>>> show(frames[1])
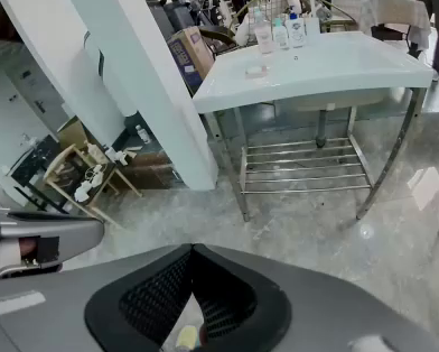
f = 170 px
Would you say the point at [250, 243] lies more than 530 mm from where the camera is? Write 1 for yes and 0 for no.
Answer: 1
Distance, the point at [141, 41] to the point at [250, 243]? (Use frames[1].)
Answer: approx. 1160 mm
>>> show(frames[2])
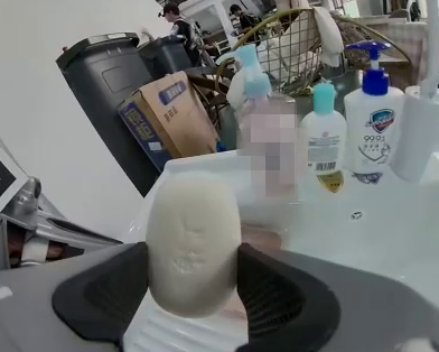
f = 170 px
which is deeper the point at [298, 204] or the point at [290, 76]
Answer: the point at [290, 76]
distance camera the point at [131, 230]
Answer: approx. 260 mm
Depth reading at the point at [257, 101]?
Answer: approx. 178 mm
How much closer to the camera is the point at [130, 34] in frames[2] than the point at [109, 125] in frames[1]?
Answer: 676 mm
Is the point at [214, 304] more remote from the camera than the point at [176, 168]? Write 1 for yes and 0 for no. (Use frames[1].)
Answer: 0
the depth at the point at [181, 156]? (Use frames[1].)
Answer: approx. 1054 mm
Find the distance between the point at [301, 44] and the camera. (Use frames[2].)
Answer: approx. 464 mm
